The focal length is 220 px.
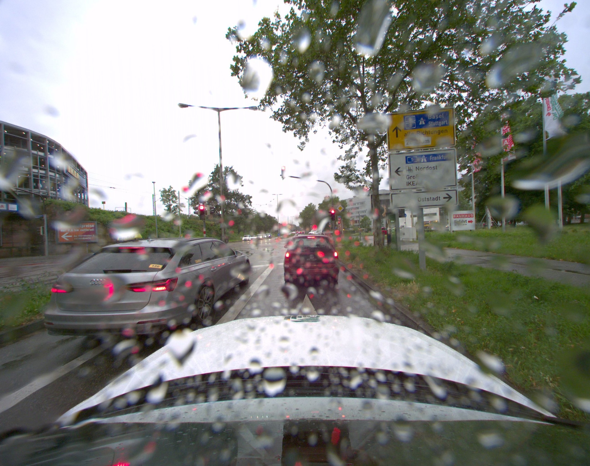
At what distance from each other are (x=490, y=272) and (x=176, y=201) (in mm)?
51080

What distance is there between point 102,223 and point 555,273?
42.6 metres

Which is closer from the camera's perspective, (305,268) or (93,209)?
(305,268)

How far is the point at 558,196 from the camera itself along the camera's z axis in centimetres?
3116

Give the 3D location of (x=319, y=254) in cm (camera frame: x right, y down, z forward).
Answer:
(56, 62, 612)

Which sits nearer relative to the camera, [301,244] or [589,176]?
[301,244]

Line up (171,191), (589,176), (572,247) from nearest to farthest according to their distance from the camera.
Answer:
1. (589,176)
2. (572,247)
3. (171,191)

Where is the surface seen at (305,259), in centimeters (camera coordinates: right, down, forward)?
(18, 79, 626)

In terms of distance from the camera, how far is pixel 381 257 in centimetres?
867

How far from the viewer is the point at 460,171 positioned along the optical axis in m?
6.40

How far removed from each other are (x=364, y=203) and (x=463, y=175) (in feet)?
9.19

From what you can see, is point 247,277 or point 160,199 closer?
point 247,277

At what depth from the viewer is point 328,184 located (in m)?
16.9

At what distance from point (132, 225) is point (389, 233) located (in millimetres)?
38957

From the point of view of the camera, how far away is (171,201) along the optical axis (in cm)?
4548

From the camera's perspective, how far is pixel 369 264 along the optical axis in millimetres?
8412

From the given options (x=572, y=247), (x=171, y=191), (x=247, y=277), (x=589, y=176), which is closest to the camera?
(x=247, y=277)

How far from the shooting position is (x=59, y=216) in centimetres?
2857

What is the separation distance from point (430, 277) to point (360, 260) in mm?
3103

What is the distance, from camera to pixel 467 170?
631 centimetres

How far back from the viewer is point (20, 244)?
26.7 m

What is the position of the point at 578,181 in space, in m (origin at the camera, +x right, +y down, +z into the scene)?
(9.82, -1.73, 7.77)

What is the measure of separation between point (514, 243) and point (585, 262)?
4502 millimetres
